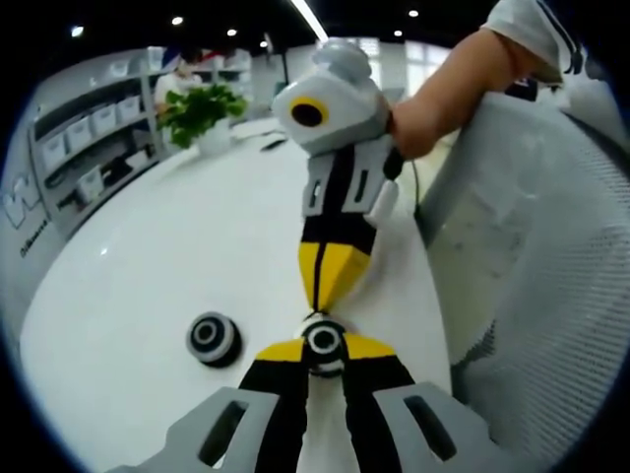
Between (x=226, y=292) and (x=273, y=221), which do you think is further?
(x=273, y=221)

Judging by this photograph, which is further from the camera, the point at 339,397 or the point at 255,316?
the point at 255,316

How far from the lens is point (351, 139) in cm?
14.3

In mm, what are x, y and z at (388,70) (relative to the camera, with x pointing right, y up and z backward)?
(1413, 3554, -3081)

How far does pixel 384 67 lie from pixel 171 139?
14.774 ft

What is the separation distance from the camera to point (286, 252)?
0.700 feet

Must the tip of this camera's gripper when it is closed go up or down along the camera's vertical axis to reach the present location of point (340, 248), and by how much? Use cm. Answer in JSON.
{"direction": "up", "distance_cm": 5.4}

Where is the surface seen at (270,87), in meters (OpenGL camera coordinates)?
(-1.045, 3.229, -3.407)

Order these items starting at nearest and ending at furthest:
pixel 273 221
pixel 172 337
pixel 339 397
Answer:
pixel 339 397 → pixel 172 337 → pixel 273 221

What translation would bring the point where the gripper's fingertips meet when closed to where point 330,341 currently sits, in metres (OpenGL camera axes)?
(0.003, -0.005, -0.007)

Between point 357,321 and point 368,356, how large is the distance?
0.219 ft

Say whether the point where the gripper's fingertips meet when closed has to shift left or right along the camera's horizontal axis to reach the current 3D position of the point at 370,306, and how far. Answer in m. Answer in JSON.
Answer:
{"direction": "right", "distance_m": 0.036}

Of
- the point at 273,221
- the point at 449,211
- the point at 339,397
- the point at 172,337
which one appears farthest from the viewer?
the point at 273,221

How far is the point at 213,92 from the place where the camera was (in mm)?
519

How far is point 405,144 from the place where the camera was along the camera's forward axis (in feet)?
0.528

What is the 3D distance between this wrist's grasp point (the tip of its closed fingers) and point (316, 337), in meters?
0.010

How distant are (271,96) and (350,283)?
470.4 centimetres

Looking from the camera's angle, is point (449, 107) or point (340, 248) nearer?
point (340, 248)

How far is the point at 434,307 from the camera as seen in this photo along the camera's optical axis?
147 millimetres

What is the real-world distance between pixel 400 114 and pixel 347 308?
0.570 ft

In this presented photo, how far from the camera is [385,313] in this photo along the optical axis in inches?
5.90

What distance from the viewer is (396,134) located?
15.1 cm

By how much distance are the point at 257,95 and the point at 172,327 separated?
481.1 centimetres

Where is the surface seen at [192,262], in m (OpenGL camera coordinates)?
(-0.151, -0.025, -0.214)

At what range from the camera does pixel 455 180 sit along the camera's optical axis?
0.650 ft

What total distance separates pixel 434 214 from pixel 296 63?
4.883m

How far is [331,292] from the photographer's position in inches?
5.09
